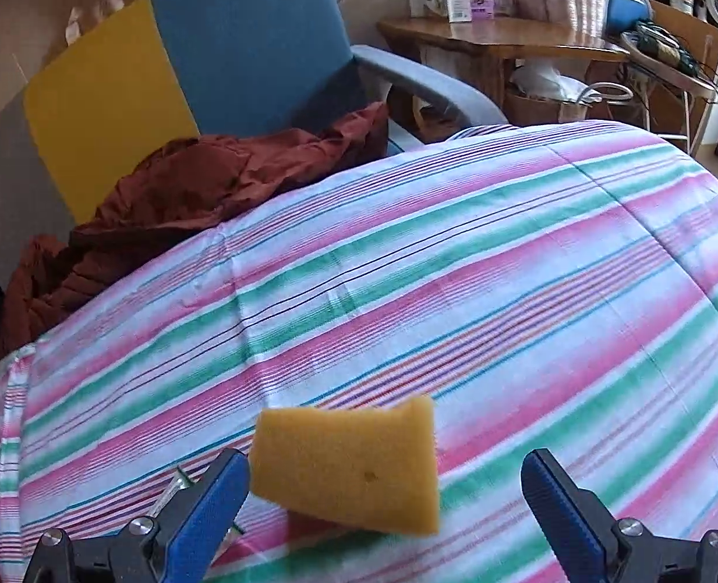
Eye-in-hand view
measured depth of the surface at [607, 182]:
27.3 centimeters
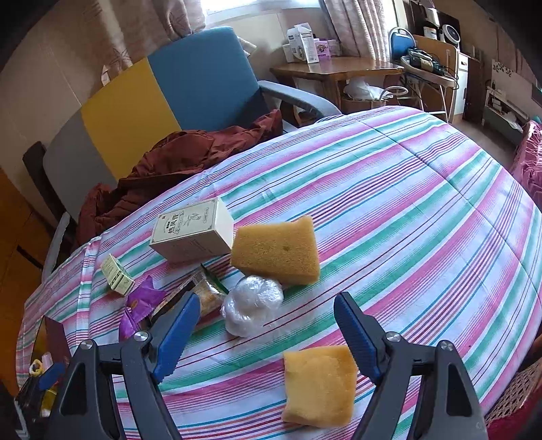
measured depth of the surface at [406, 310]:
15.9 centimeters
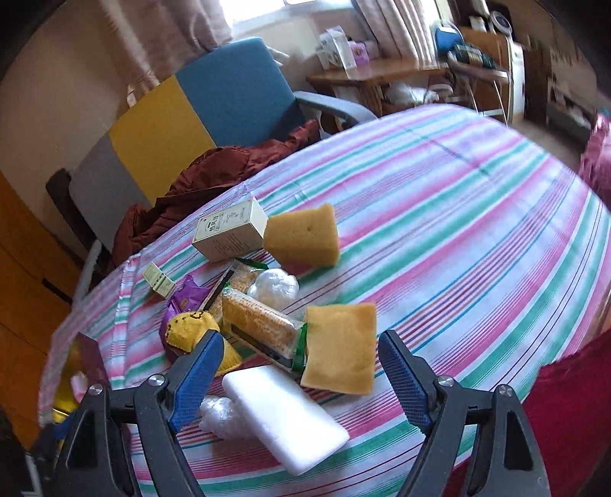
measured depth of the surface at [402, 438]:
13.5 centimeters
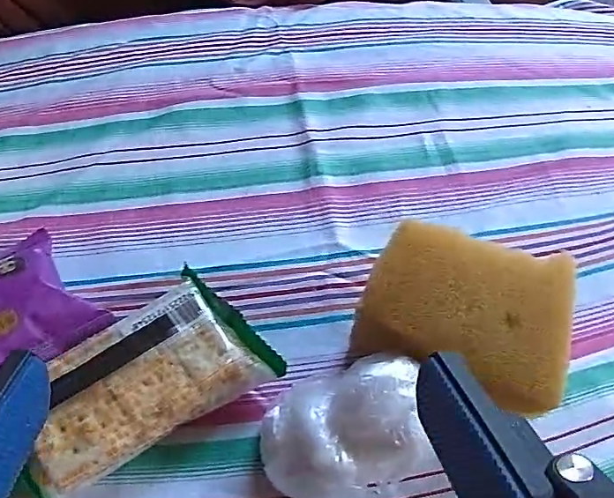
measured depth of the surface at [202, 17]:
35.3 centimeters
